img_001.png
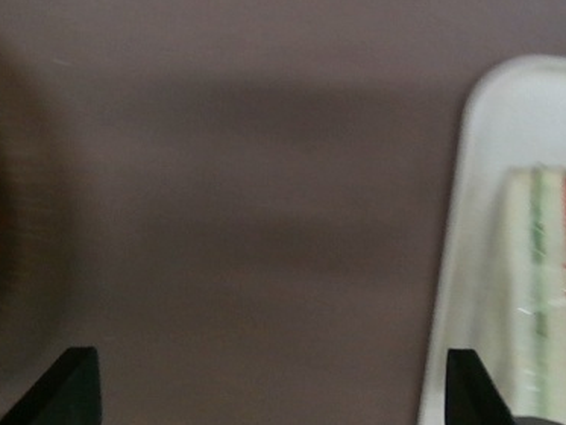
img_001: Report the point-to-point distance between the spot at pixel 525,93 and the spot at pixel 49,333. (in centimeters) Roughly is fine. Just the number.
34
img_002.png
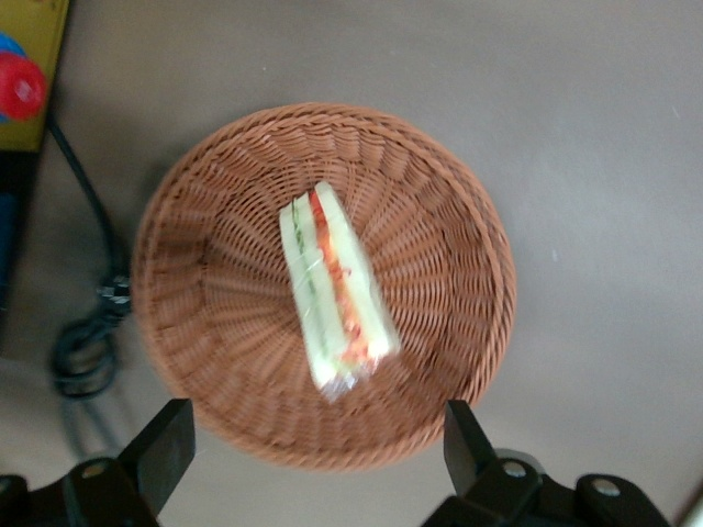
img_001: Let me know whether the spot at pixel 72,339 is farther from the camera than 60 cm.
No.
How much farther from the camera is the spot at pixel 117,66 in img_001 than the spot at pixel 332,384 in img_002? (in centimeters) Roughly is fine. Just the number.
9
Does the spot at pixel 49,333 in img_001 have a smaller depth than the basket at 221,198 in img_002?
No.
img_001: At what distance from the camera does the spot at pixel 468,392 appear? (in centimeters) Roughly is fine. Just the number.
13
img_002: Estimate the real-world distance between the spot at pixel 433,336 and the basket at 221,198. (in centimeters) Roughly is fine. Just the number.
21
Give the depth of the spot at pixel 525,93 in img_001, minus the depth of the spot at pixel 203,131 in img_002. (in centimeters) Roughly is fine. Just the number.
-7
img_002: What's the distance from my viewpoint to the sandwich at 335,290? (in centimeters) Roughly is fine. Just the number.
28
